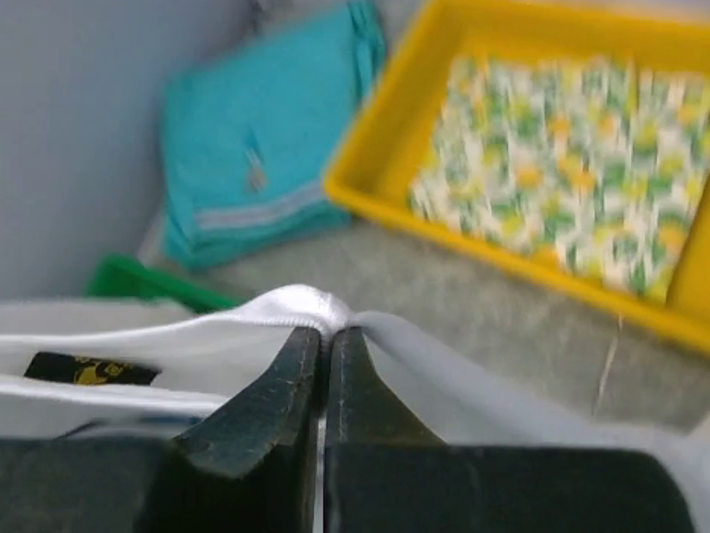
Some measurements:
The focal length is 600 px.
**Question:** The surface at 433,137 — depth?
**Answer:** About 57.8 centimeters.

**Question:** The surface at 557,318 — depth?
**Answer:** About 48.9 centimeters.

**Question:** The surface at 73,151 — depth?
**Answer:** About 65.2 centimeters.

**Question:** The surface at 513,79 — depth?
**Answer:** About 54.5 centimeters.

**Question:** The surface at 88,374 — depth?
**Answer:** About 19.6 centimeters.

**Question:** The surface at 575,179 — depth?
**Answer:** About 50.6 centimeters.

